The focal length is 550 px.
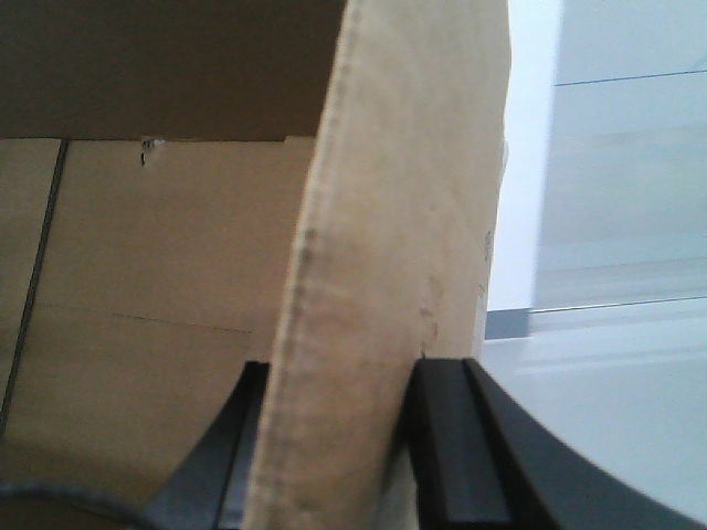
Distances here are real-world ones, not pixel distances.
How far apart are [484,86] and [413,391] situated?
0.102 meters

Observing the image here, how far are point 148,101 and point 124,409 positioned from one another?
8.03 inches

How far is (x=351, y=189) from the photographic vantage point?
7.9 cm

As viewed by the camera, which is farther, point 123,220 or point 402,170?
point 123,220

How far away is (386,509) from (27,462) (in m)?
0.372

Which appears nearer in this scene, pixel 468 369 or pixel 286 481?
pixel 286 481

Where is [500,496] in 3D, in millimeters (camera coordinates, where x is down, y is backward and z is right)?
(33, -73, 20)

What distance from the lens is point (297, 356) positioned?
6.9cm

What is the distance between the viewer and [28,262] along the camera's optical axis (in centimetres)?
41.9

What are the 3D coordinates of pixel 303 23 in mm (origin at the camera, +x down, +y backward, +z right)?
(-102, -252, -23)

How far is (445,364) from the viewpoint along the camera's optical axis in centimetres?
10.0

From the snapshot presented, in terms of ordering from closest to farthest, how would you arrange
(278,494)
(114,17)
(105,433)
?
(278,494) < (114,17) < (105,433)

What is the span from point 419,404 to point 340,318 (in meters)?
0.028

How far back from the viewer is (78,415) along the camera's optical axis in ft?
1.233

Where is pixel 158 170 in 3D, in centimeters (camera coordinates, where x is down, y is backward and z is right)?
(-5.6, -40.8, -14.4)

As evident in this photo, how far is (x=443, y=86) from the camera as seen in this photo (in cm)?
11.9

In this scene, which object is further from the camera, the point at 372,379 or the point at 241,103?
the point at 241,103

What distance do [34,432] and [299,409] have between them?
394mm

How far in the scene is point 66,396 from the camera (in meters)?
0.383

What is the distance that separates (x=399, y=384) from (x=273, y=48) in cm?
22.3

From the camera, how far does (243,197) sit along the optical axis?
1.254ft

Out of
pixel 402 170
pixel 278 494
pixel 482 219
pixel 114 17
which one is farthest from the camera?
pixel 114 17

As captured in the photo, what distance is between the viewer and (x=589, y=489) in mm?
67
